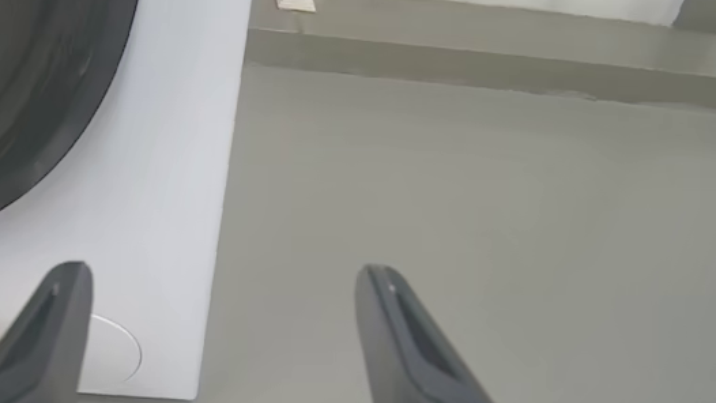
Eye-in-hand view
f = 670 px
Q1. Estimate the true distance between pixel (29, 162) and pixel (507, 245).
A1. around 0.69 meters

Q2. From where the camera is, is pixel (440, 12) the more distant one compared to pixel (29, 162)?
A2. yes

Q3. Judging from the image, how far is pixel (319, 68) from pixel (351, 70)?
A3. around 0.06 meters

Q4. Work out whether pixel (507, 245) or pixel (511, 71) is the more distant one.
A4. pixel (511, 71)

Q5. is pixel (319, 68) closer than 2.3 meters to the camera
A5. yes

